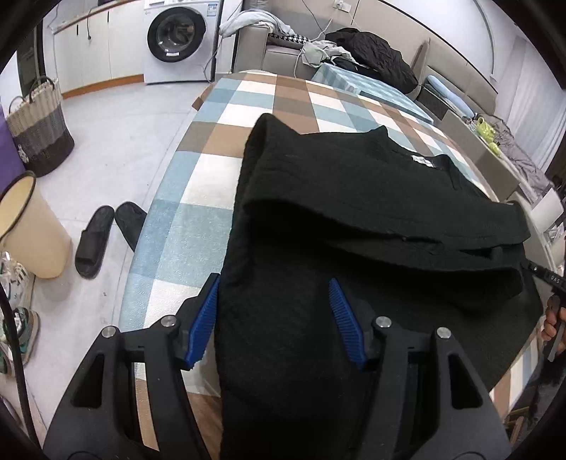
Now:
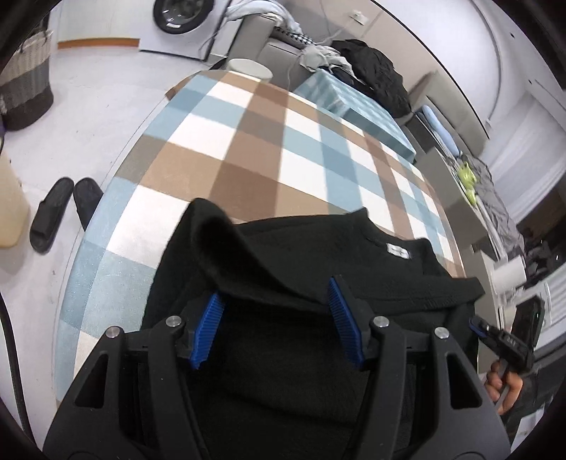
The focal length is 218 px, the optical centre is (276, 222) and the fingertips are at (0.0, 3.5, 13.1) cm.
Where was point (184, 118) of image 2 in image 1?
[225, 107]
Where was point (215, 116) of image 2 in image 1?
[251, 103]
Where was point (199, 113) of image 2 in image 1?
[237, 103]
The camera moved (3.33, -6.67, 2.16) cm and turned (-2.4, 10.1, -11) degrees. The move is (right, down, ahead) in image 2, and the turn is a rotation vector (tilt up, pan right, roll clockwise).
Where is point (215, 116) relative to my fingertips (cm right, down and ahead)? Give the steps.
In image 1: (251, 103)
Lens distortion: too large to triangulate
Estimated depth ≈ 28.9 cm
Right of the camera ≈ -9.1 cm
Down from the camera ≈ -15.9 cm
Offset = (right, down, depth) − fingertips = (-9.1, -15.9, 28.9) − (0.0, 3.5, 13.1) = (-9.1, -19.4, 15.8) cm
Is that point where the fingertips would close? no
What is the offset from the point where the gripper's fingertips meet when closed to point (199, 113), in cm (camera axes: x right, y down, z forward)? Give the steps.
In image 1: (237, 103)
Lens distortion: too large to triangulate
Estimated depth ≈ 27.8 cm
Right of the camera ≈ -11.3 cm
Down from the camera ≈ -16.1 cm
Offset = (right, down, depth) − fingertips = (-11.3, -16.1, 27.8) − (0.0, 3.5, 13.1) = (-11.3, -19.6, 14.7) cm
Is that point where the fingertips would close? no
